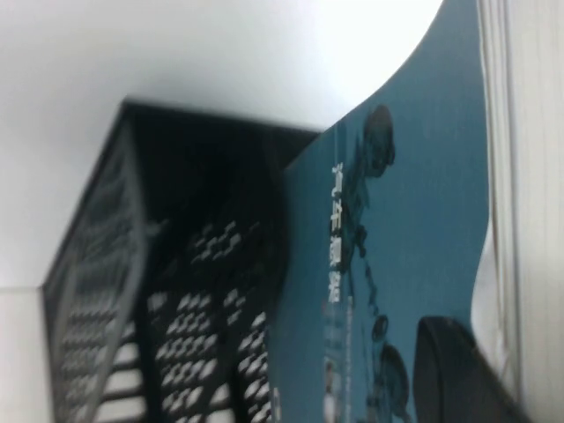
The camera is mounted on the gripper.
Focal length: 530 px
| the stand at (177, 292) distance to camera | 434 mm |
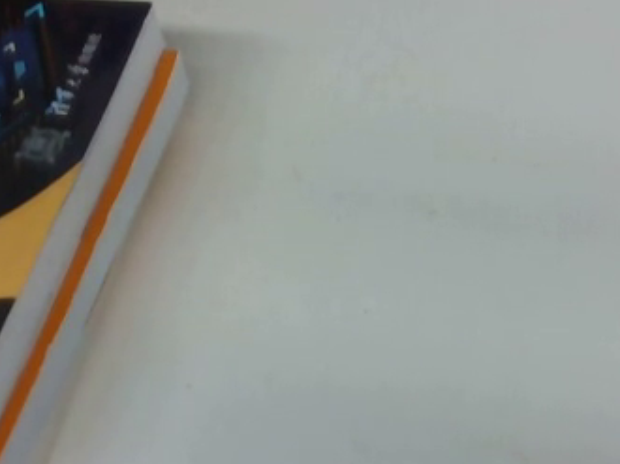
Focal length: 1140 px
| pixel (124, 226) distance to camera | 369 mm |
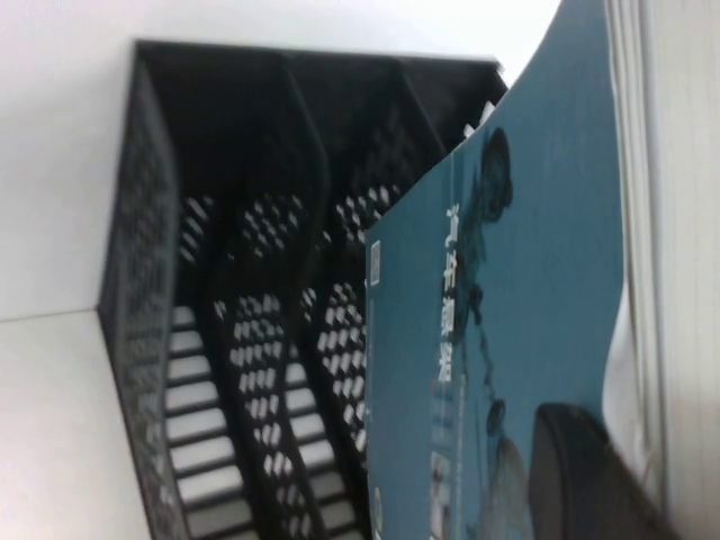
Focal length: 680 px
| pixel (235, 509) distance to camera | 524 mm |
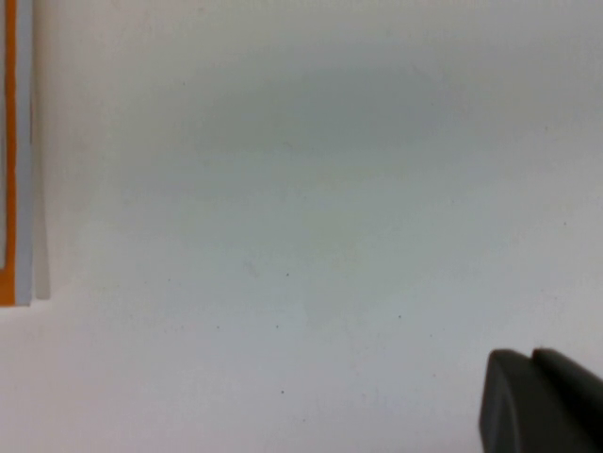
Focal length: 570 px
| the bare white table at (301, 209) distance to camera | 294 mm |
